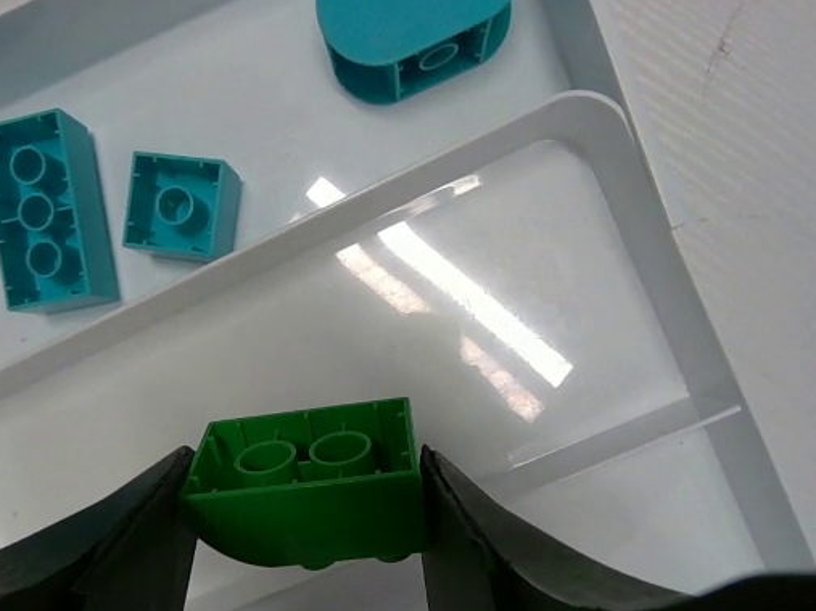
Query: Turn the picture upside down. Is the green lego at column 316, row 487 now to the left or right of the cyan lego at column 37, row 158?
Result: left
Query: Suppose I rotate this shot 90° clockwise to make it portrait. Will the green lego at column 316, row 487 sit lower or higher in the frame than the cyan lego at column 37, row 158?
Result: lower
